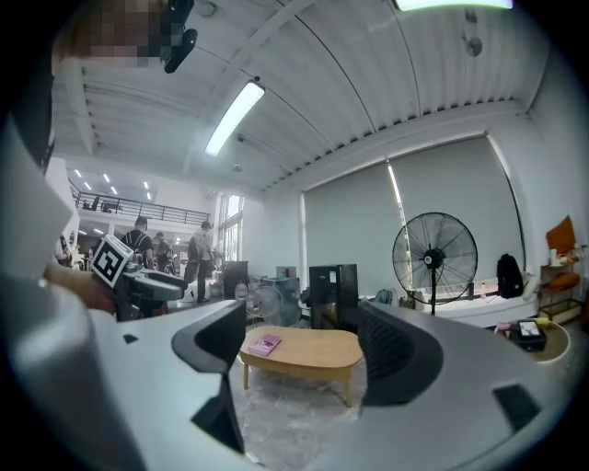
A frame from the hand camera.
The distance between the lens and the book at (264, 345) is 0.88 m.
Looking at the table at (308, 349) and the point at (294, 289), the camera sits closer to the table at (308, 349).
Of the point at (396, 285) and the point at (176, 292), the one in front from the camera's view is the point at (176, 292).
